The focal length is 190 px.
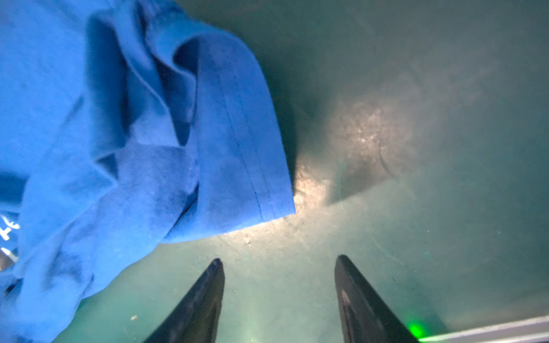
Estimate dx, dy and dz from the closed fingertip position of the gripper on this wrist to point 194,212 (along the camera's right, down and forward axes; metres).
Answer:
(-0.043, -0.025, 0.012)

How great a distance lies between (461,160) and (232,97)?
0.113 m

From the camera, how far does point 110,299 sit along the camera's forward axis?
0.592 ft

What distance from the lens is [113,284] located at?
170mm

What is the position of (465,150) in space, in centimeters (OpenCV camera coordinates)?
(9.2, -0.6, 9.3)

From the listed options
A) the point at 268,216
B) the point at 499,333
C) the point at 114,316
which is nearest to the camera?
the point at 268,216

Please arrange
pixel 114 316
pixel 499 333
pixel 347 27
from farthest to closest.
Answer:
pixel 114 316
pixel 499 333
pixel 347 27

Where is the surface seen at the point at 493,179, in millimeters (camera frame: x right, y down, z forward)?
(111, 7, 97)

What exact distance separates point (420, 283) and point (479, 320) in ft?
0.197

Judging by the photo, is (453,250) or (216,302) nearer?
(216,302)

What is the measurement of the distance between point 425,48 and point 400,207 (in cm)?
7.5

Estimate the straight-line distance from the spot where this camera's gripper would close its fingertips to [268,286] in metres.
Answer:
0.068

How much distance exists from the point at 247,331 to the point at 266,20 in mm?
230

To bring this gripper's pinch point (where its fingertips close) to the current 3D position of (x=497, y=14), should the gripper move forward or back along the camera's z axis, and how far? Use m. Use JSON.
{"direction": "back", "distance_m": 0.023}

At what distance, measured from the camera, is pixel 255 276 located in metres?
0.147

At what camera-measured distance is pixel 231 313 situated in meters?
0.172

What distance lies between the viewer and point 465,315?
0.141m

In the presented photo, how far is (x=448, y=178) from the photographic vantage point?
0.099 meters

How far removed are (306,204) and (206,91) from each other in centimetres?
7.8

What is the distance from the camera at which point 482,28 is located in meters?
0.073

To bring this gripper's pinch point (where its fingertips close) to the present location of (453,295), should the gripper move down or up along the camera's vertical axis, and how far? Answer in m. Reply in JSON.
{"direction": "down", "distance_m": 0.036}

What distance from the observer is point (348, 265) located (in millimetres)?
82

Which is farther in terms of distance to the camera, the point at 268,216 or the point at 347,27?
the point at 268,216

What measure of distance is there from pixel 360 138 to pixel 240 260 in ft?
0.371

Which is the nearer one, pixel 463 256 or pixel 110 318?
pixel 463 256

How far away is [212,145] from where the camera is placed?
0.290ft

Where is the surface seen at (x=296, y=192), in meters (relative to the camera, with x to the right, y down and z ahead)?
(0.013, 0.015, 0.112)
